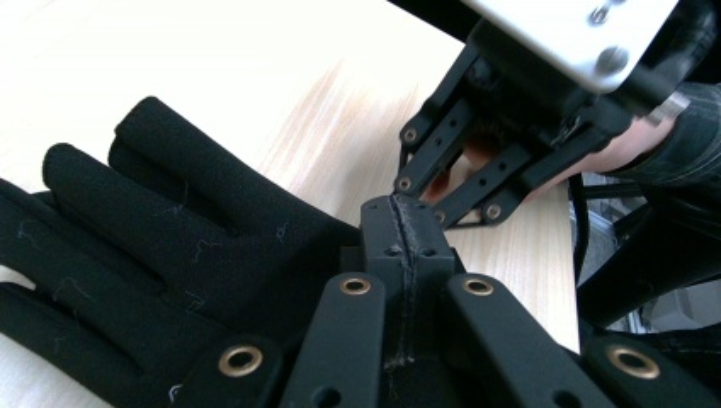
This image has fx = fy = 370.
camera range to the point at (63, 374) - 11.5 centimeters
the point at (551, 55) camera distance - 10.5 centimeters
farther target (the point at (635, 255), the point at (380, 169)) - the point at (635, 255)
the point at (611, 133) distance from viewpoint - 13.8 centimeters
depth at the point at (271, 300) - 16.6 centimeters
